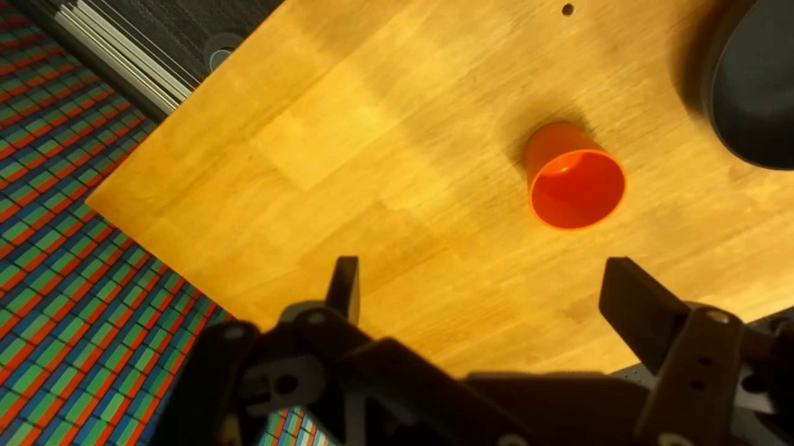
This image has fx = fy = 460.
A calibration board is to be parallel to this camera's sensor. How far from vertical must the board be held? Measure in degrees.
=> roughly 56 degrees
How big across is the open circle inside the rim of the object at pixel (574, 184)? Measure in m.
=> roughly 0.07 m
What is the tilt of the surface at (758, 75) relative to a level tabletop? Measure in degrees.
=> roughly 6 degrees
